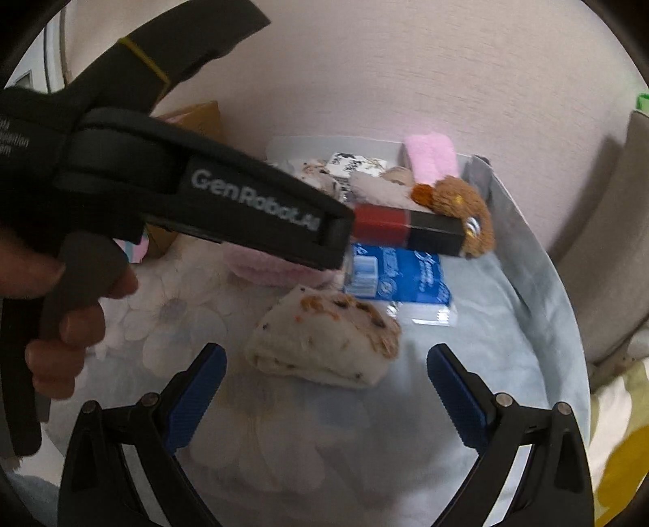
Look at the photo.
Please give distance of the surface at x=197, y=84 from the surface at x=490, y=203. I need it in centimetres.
36.5
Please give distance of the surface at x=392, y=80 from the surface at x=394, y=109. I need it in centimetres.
3.4
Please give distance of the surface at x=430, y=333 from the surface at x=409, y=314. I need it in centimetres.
1.9
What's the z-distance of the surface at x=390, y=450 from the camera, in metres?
0.105
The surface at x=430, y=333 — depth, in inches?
5.8
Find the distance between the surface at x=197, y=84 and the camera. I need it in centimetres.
21.2
